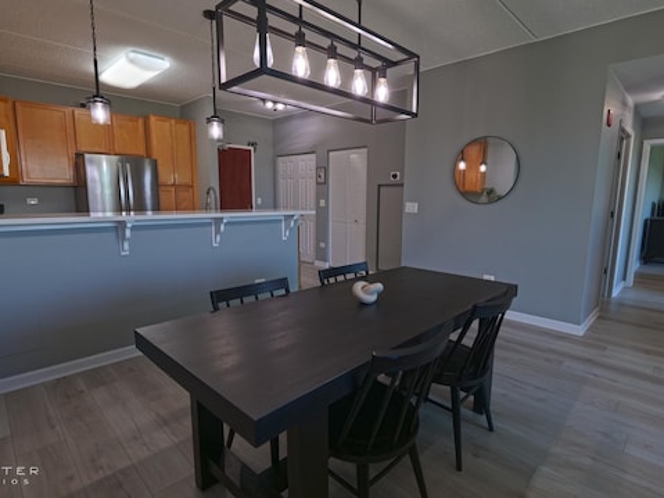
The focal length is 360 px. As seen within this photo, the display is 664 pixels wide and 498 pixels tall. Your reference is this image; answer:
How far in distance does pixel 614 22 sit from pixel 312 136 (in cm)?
436

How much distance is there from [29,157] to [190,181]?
6.29 feet

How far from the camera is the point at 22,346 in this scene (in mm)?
2550

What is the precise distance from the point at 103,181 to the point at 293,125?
3.12 meters

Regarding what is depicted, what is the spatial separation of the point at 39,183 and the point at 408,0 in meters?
5.02

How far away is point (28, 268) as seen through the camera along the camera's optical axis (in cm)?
253

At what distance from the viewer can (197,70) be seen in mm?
4451

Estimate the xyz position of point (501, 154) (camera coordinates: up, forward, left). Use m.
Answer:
(0.97, 3.60, -1.75)

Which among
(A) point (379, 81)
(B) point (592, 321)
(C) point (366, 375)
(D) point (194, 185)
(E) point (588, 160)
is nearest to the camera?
(C) point (366, 375)

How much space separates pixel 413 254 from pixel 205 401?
3679 mm

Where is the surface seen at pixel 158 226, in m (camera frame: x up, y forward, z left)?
(0.18, 3.04, 1.40)

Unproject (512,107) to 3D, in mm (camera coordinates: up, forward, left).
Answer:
(1413, 3493, -1807)

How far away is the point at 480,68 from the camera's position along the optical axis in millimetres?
3657

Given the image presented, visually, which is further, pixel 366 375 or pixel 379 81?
pixel 379 81

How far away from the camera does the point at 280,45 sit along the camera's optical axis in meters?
3.56

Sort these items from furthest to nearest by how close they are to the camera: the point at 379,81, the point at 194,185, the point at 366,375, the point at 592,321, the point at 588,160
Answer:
the point at 194,185 → the point at 592,321 → the point at 588,160 → the point at 379,81 → the point at 366,375

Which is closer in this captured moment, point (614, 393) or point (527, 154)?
point (614, 393)

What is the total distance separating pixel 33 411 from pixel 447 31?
4.13 m

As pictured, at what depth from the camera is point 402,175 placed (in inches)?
200

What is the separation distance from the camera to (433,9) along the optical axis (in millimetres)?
2791

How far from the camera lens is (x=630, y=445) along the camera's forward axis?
1839mm

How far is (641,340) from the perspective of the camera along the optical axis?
315 cm

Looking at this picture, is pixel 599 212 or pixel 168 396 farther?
pixel 599 212
